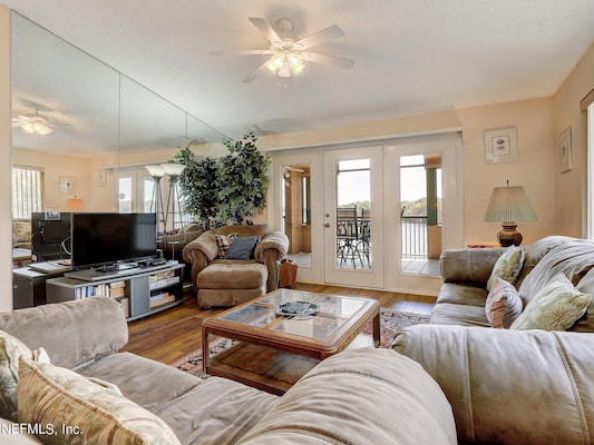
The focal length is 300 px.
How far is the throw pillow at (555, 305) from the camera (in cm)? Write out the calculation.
Edges: (562, 273), (512, 330)
Real size ≈ 26.7 cm
Size in the image = √((562 − 512)² + (330 − 273)²) = 76 px
Distance = focal length × real size / size in the image = 300 × 26.7 / 76 = 105.4 cm
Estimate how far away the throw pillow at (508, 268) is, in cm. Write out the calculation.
Edges: (510, 246), (489, 291)
Real size ≈ 34.7 cm
Size in the image = √((510 − 489)² + (291 − 246)²) = 50 px
Distance = focal length × real size / size in the image = 300 × 34.7 / 50 = 208.2 cm
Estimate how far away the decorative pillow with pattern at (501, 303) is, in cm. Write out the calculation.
Edges: (498, 278), (498, 328)
Real size ≈ 25.2 cm
Size in the image = 328 − 278 = 50 px
Distance = focal length × real size / size in the image = 300 × 25.2 / 50 = 151.2 cm
